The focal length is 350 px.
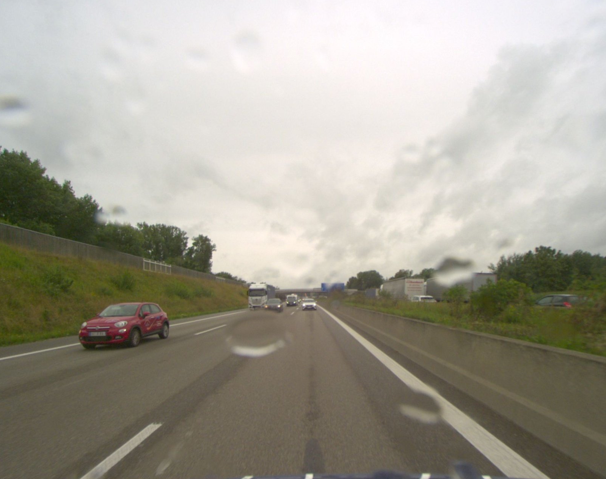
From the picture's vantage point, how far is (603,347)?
4505mm

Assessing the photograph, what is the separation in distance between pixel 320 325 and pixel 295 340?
6255mm

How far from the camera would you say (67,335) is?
59.2 ft

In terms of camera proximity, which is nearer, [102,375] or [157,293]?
[102,375]

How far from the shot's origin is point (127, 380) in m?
7.20

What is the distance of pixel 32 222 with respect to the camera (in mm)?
55051

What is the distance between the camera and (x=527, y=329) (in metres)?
6.43

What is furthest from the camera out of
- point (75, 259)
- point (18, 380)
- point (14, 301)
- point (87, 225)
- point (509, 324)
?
point (87, 225)

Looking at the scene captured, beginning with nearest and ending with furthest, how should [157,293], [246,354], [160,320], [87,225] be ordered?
[246,354], [160,320], [157,293], [87,225]

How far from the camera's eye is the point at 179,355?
33.7 ft

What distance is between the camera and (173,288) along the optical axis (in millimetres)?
45787

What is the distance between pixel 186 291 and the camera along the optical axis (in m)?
52.4

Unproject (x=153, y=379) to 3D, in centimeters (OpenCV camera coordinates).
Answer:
(-327, 306, 722)

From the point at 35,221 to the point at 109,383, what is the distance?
6101 cm

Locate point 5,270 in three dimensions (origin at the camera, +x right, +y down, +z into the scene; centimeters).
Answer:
(-2105, 231, 2491)

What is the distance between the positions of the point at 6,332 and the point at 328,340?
17.3m

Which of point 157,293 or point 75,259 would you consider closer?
point 75,259

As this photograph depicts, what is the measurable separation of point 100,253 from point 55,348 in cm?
3280

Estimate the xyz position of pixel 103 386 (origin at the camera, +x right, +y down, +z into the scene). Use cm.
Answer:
(-408, 301, 673)

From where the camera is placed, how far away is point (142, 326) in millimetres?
12511

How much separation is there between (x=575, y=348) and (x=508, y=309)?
3.99 metres

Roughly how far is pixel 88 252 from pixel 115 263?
3.32 meters
